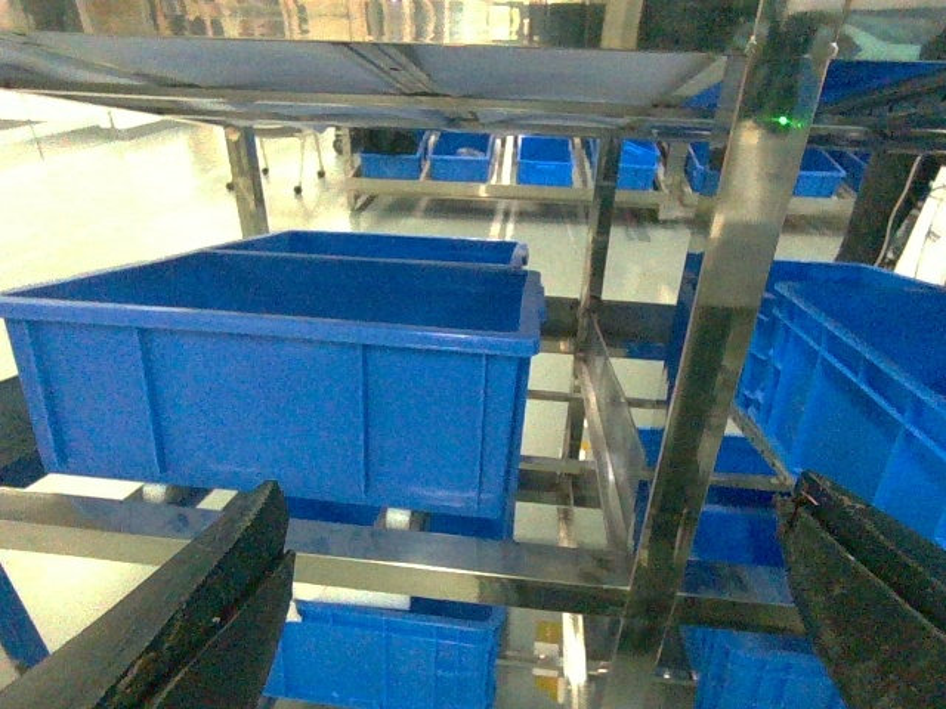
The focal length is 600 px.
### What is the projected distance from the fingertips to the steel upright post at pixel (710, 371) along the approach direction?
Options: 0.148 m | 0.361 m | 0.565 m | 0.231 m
0.231 m

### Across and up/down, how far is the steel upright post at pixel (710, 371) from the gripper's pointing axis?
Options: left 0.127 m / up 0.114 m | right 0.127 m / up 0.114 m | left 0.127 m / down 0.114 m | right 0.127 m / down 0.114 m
right 0.127 m / down 0.114 m

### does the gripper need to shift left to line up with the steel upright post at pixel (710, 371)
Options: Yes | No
No

